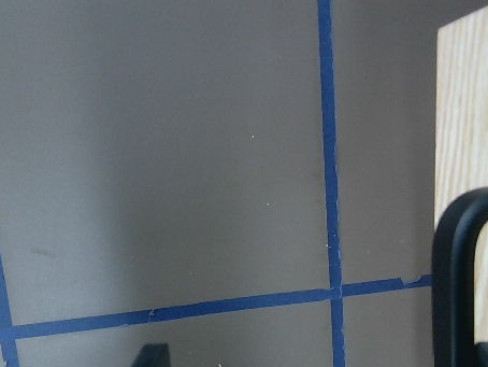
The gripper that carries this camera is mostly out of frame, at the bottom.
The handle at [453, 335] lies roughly 4.4 cm from the fingertips.
